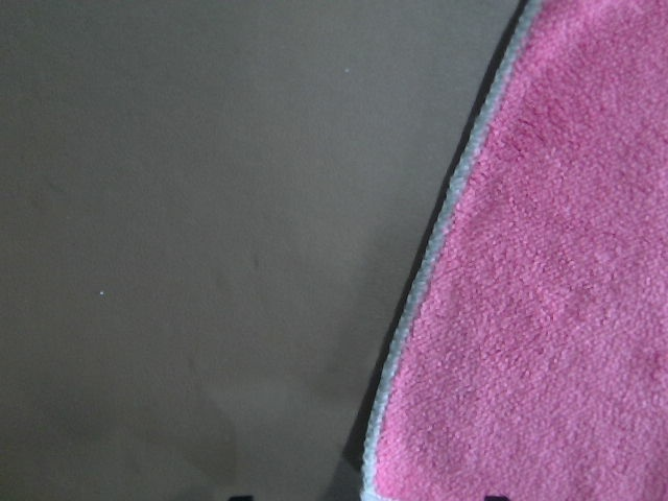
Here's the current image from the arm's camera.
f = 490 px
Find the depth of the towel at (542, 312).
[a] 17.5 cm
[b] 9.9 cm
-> [a] 17.5 cm
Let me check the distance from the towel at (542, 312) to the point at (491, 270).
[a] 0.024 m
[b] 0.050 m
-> [a] 0.024 m
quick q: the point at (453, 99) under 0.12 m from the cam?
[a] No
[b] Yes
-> [a] No
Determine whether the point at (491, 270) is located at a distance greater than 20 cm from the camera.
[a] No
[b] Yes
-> [a] No
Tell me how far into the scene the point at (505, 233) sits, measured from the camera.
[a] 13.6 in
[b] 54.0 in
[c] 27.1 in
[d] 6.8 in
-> [d] 6.8 in
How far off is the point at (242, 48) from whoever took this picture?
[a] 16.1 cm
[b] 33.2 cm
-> [a] 16.1 cm
